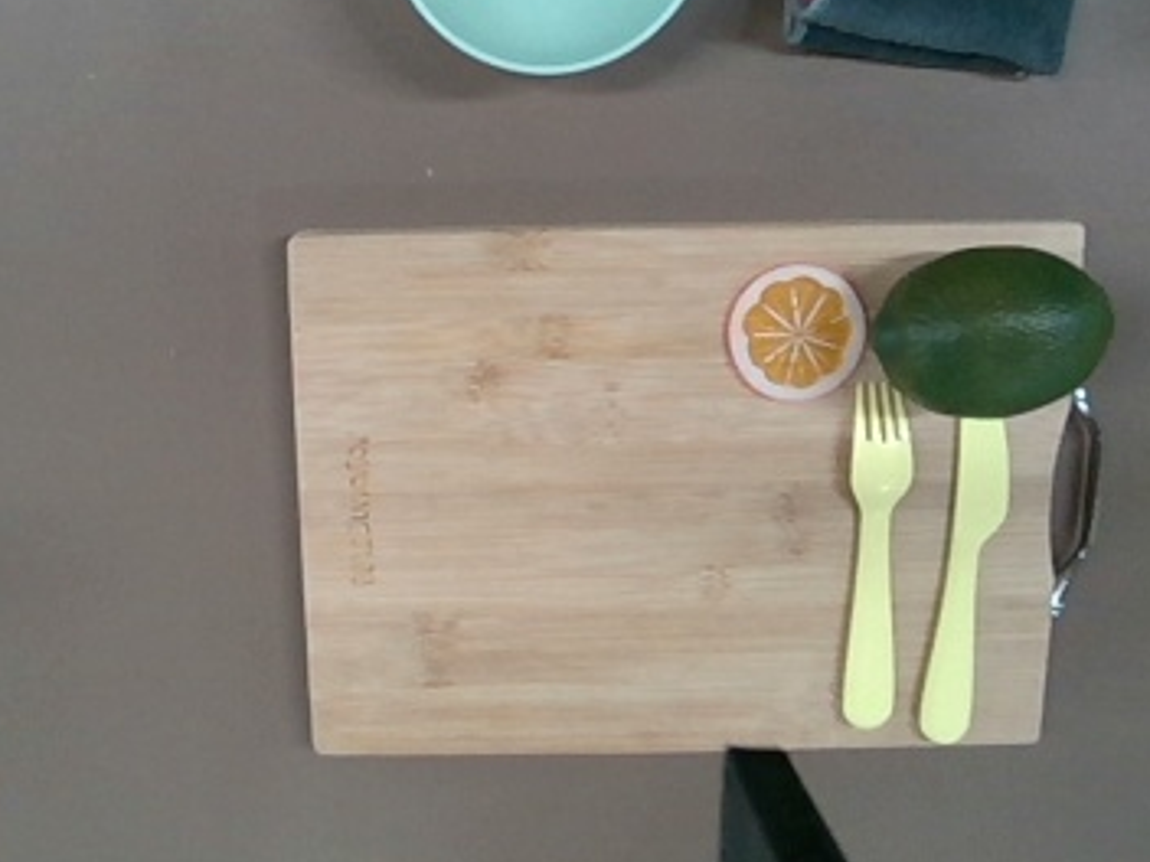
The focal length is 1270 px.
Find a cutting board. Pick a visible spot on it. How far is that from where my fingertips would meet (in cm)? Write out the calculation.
Where the fingertips would meet: pixel (362, 778), depth ≈ 16.4 cm
Cutting board: pixel (635, 478), depth ≈ 54.3 cm
Ahead = object depth − fingertip depth = 54.3 − 16.4 = 37.9 cm
Right of the fingertips ≈ 9.2 cm
Down from the fingertips ≈ 0.9 cm
Straight-line distance = √(ahead² + right² + down²) = √(37.9² + 9.2² + 0.9²) = 39.0 cm
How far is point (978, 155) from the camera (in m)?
0.524
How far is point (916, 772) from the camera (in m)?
0.581
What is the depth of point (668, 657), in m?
0.560
